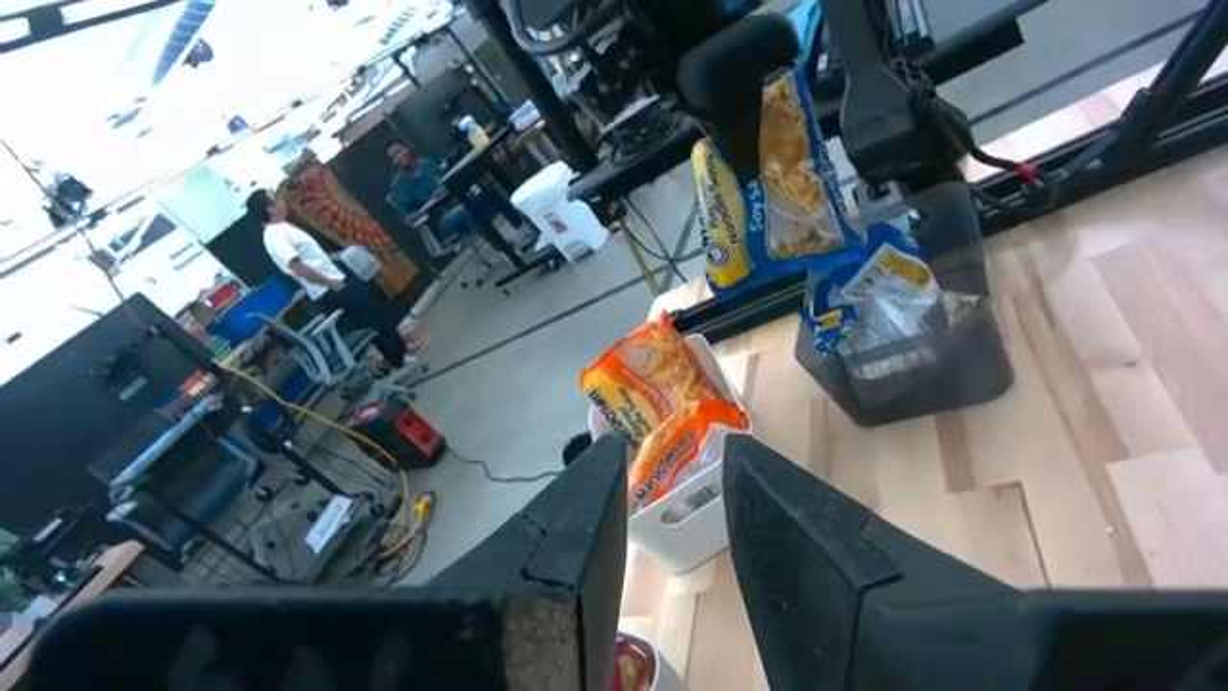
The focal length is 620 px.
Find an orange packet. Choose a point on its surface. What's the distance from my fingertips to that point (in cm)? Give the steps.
Where the fingertips would meet: pixel (677, 460), depth ≈ 11.0 cm
Orange packet: pixel (666, 453), depth ≈ 47.8 cm
Forward = object depth - fingertip depth = 47.8 - 11.0 = 36.8 cm
Right of the fingertips ≈ 2.6 cm
Down from the fingertips ≈ 6.0 cm
Straight-line distance = √(forward² + right² + down²) = √(36.8² + 2.6² + 6.0²) = 37.4 cm
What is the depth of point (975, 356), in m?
0.42
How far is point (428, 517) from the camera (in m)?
2.85
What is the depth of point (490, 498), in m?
2.63
